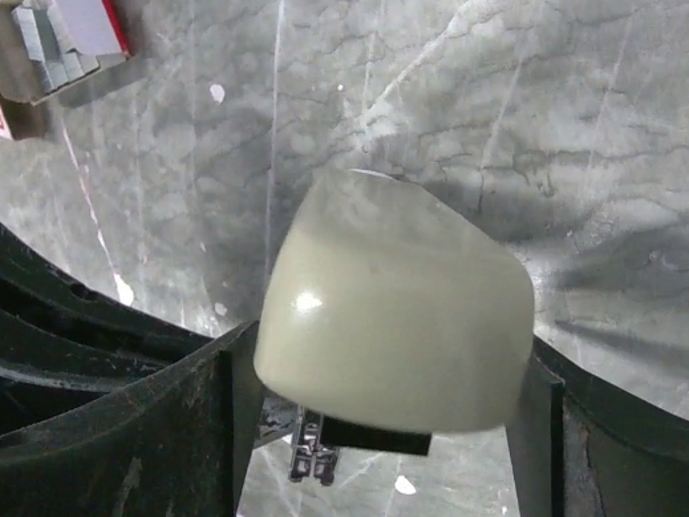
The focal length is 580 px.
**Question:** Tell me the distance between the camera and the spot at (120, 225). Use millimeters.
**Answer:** 285

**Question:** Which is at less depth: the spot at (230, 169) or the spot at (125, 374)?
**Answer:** spot at (125, 374)

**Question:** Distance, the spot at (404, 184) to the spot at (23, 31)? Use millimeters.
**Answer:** 184

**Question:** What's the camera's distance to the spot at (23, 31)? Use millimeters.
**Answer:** 247

